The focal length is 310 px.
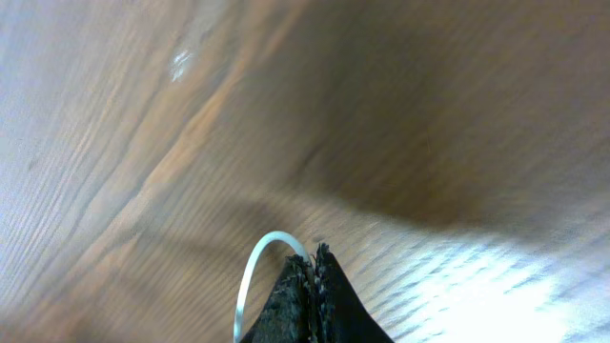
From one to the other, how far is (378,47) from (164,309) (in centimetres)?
20.0

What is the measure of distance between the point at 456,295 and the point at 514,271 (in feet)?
0.07

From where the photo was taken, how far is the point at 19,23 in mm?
243

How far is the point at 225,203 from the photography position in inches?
6.58

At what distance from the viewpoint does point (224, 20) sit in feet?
0.51

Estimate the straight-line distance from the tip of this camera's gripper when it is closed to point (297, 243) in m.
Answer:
0.05

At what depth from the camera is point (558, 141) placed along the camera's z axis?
0.331 feet

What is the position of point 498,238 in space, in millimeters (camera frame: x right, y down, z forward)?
(71, 25, 111)

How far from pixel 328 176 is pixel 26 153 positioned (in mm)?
276

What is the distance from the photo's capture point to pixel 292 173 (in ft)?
0.48

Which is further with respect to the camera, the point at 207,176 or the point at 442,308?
the point at 207,176

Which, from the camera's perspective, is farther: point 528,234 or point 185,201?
point 185,201

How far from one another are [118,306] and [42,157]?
5.38 inches

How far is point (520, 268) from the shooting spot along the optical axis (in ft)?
0.36

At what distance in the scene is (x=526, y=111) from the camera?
0.10m

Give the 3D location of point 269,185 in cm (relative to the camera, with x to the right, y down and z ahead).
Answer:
(-1.6, 0.8, 15.3)

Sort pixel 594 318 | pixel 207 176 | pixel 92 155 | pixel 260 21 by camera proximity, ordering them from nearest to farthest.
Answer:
1. pixel 594 318
2. pixel 260 21
3. pixel 207 176
4. pixel 92 155

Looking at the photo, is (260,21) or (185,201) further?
(185,201)

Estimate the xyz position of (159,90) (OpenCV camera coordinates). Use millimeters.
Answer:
(-84, -46, 181)

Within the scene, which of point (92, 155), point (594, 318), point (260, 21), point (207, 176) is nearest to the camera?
point (594, 318)

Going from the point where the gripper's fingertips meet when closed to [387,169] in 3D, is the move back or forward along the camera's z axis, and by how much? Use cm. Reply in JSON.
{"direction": "forward", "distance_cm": 3.1}

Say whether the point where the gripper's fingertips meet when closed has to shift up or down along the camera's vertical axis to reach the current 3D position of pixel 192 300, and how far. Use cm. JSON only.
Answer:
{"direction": "down", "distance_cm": 4.5}

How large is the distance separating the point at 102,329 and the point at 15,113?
195mm

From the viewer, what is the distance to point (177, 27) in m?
0.17

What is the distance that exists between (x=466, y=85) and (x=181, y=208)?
6.24 inches

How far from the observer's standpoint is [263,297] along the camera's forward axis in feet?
0.53

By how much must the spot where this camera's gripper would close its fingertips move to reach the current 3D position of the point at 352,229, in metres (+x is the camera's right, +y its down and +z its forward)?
(0.022, -0.009, 0.041)
